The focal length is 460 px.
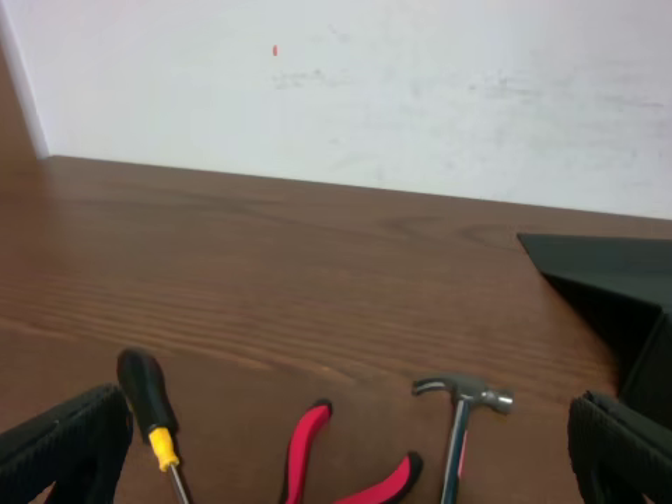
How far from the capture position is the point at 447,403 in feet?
1.017

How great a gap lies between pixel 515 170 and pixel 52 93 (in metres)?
0.636

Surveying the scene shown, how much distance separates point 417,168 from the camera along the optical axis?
1.956ft

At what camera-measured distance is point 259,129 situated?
0.610 metres

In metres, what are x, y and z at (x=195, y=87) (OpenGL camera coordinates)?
(-0.182, 0.214, -0.596)

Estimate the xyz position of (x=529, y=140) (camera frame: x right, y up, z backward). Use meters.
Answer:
(0.239, 0.137, -0.549)

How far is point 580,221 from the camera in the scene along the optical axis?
55.0 cm

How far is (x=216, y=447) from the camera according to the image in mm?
279

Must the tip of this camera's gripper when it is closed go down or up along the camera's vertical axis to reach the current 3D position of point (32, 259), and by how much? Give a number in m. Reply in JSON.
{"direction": "up", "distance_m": 0.026}

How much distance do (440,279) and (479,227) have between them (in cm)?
12.9

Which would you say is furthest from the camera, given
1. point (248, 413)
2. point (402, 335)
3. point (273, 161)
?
point (273, 161)

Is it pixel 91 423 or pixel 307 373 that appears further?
pixel 307 373

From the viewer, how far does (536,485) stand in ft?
0.852

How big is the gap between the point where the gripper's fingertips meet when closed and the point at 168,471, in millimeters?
215

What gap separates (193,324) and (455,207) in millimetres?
355

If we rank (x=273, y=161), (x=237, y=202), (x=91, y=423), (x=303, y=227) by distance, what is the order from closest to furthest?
(x=91, y=423), (x=303, y=227), (x=237, y=202), (x=273, y=161)

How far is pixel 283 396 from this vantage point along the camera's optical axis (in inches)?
12.31

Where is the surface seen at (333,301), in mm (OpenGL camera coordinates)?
(-1, -44, -405)

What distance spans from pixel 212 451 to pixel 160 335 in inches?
4.76

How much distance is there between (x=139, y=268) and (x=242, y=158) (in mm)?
249

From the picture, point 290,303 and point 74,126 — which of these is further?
point 74,126

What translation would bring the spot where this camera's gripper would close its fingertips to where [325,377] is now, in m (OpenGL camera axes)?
(-0.010, -0.057, -0.235)

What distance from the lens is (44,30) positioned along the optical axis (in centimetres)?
59.4

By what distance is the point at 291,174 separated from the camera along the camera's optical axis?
635mm

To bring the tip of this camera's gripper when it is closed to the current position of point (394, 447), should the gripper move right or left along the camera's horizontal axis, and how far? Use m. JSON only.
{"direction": "right", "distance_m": 0.034}

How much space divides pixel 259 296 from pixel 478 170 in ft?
1.106

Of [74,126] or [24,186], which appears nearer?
[24,186]
